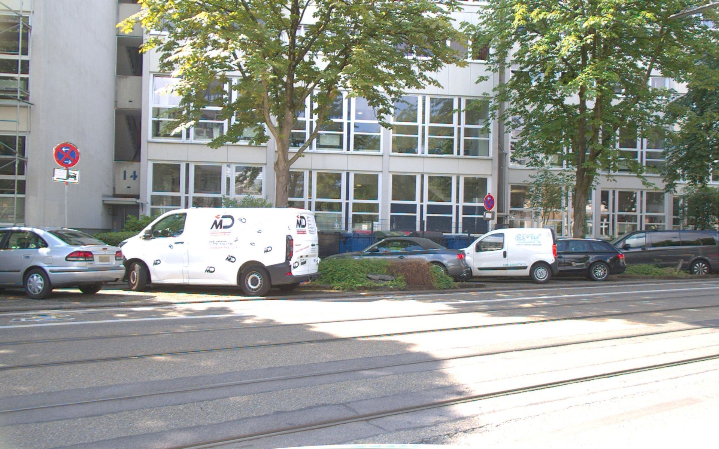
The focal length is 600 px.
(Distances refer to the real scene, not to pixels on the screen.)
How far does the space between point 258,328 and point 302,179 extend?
85.4 feet

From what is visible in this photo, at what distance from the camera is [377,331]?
8.32 m

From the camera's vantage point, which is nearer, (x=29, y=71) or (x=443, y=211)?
(x=29, y=71)

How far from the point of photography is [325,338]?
7.81 metres

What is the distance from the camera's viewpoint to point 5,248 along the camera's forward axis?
12.1 metres

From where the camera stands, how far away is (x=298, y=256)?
1353 cm

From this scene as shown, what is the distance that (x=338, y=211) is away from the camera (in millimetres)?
29311

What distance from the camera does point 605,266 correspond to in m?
20.8

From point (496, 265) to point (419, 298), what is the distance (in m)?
6.96

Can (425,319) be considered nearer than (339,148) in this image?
Yes

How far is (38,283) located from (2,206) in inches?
359

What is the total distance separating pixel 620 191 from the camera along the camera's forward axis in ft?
136

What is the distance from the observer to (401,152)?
29.6 meters

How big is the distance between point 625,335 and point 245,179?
26319 mm

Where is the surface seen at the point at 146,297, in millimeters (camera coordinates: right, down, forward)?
(-4446, 1487, 12306)

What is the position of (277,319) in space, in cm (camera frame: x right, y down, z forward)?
(-136, 146, 937)

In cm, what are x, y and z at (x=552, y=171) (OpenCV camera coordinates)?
(970, -244, 3140)

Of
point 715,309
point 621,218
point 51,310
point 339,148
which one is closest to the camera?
point 51,310

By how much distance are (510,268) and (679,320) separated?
30.5ft

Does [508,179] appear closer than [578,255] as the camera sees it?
No

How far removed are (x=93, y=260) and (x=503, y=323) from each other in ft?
27.5

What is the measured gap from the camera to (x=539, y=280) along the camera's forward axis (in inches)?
747

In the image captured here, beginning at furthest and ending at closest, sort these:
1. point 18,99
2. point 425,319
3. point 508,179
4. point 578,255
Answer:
point 508,179
point 578,255
point 18,99
point 425,319
